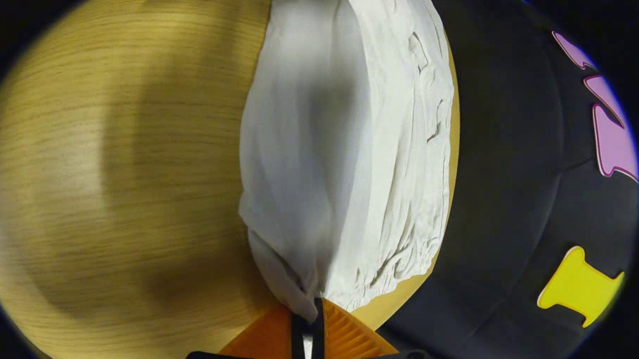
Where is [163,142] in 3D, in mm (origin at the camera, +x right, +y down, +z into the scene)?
(-53, -16, 63)

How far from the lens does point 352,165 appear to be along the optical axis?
126 millimetres

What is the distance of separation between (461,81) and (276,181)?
1.809ft

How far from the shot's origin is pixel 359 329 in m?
0.080

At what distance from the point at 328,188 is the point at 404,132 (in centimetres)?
10.5

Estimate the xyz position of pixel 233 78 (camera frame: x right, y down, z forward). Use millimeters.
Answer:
(-33, -47, 77)

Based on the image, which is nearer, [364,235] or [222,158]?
[222,158]

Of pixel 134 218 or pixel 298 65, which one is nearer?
pixel 134 218

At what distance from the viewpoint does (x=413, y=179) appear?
195 mm

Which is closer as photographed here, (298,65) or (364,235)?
(298,65)

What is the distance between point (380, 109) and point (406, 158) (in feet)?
0.173

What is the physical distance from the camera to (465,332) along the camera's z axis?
320 mm

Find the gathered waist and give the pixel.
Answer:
(404, 262)

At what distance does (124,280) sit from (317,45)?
0.484 feet

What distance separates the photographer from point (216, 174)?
3.15 inches

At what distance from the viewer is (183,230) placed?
0.072 meters

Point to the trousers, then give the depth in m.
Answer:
(340,139), 0.117 m

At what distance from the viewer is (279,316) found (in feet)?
0.299

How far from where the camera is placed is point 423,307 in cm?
44.0
